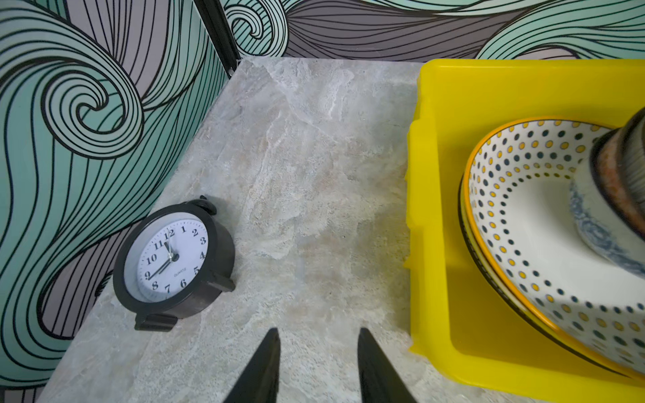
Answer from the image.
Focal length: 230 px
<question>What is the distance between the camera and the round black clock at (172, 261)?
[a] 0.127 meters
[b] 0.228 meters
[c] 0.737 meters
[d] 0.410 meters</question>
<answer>b</answer>
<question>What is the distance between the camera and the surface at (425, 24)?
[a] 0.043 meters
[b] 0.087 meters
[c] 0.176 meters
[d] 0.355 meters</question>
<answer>d</answer>
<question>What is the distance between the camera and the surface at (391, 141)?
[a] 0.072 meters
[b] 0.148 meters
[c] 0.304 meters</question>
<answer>c</answer>
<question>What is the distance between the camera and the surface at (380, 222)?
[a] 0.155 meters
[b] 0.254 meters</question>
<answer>b</answer>
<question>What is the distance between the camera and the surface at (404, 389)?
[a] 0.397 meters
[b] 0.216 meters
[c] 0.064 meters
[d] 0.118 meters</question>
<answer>c</answer>
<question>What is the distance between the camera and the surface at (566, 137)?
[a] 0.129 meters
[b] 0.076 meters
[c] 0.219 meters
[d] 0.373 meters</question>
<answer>c</answer>
